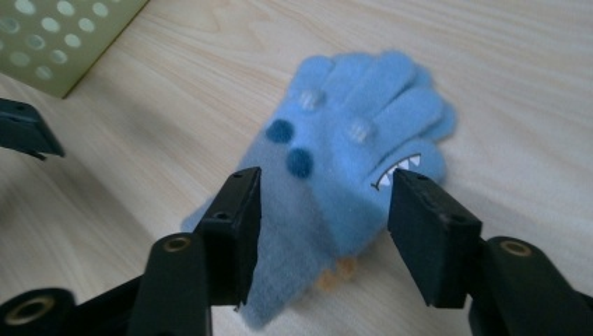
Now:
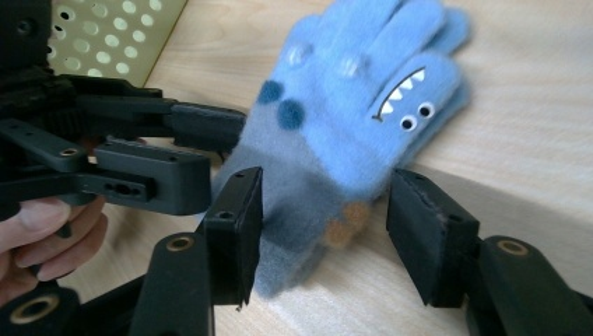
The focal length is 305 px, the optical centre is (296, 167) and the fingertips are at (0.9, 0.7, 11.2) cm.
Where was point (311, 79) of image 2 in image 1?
[322, 130]
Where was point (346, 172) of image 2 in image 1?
[344, 230]
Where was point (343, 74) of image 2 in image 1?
[352, 138]
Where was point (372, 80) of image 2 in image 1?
[376, 151]
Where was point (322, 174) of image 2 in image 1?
[323, 227]
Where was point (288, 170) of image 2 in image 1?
[290, 213]
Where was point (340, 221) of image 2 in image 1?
[332, 272]
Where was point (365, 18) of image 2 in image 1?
[378, 88]
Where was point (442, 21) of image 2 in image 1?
[439, 116]
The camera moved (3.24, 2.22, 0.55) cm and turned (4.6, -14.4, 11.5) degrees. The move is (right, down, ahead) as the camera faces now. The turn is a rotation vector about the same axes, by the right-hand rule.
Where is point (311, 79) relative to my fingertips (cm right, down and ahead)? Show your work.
In image 1: (322, 130)
Lens distortion: small
Corrected for the turn = (322, 130) rotated by (-4.6, 14.4, -11.5) degrees = (396, 141)
Shift in x = 396 - 311 = 85 px
Pixels from centre = 396 - 296 = 100 px
Depth = (focal length · move right - pixels from centre · move ahead) / shift = (305 · 3.24 - 100 · 0.55) / 85 = (988.2 - 55) / 85 = 933.2 / 85 = 11.0 cm
Right of the camera = (x - centre x) · depth / focal length = (311 - 296) · 11.0 / 305 = 0.5 cm
Down from the camera = (y - centre y) · depth / focal length = (79 - 167) · 11.0 / 305 = -3.2 cm
From the fingertips = (right, down, depth) - fingertips = (0.5, -3.2, 11.0) - (0.9, 0.7, 11.2) = (-0.4, -3.9, -0.2) cm
Between the fingers? no
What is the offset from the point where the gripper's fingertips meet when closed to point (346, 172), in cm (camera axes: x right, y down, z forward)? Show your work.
In image 1: (344, 230)
Lens distortion: small
Corrected for the turn = (344, 230) rotated by (-4.6, 14.4, -11.5) degrees = (445, 242)
Shift in x = 445 - 346 = 99 px
Pixels from centre = 445 - 296 = 149 px
Depth = (focal length · move right - pixels from centre · move ahead) / shift = (305 · 3.24 - 149 · 0.55) / 99 = (988.2 - 81.95) / 99 = 906.25 / 99 = 9.2 cm
Right of the camera = (x - centre x) · depth / focal length = (346 - 296) · 9.2 / 305 = 1.5 cm
Down from the camera = (y - centre y) · depth / focal length = (172 - 167) · 9.2 / 305 = 0.2 cm
From the fingertips = (right, down, depth) - fingertips = (1.5, 0.2, 9.2) - (0.9, 0.7, 11.2) = (0.6, -0.5, -2.0) cm
Between the fingers? maybe
